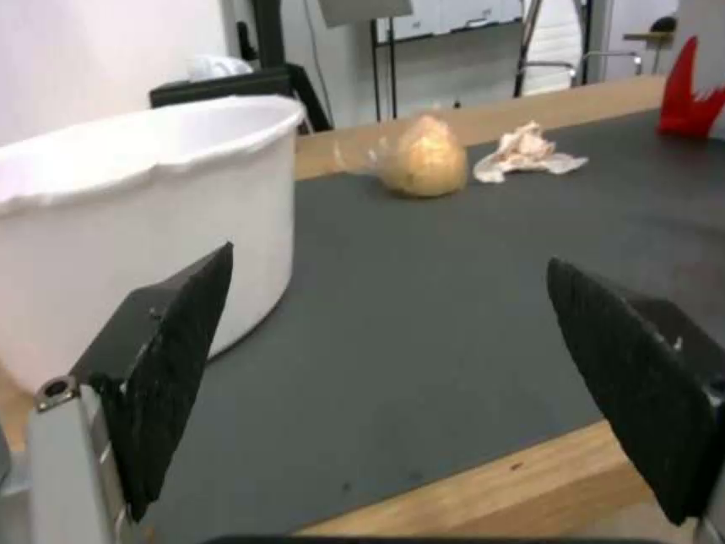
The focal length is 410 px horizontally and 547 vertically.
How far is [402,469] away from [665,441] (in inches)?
4.30

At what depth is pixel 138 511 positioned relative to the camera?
0.273 ft

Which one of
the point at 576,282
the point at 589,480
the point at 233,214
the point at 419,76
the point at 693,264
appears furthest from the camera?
the point at 419,76

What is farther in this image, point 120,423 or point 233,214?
point 233,214

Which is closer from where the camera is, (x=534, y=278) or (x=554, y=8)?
(x=534, y=278)

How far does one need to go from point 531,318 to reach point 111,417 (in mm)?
225

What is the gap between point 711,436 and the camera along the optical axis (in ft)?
0.235

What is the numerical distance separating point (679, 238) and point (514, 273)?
13.1 centimetres

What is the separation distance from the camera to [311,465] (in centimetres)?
18.0

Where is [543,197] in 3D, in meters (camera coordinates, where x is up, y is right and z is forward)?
(0.053, 0.171, 0.389)

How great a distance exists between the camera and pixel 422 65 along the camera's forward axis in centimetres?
301.5

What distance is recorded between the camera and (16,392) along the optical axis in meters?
0.237

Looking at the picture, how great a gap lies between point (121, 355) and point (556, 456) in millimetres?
166

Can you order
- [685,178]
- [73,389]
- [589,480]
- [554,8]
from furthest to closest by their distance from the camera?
[554,8] > [685,178] > [589,480] > [73,389]

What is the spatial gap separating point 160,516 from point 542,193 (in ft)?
1.213

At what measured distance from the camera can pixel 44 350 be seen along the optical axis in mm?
202

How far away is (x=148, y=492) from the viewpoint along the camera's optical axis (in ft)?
0.280

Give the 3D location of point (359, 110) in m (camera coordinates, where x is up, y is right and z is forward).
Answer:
(0.895, -0.019, 3.012)

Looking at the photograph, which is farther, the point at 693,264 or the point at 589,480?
the point at 693,264

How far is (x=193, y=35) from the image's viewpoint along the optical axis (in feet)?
2.225

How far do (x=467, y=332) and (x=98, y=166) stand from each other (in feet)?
1.042

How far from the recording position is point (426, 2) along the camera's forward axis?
2.714 meters

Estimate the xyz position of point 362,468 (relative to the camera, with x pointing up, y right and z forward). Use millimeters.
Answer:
(-63, 0, 176)
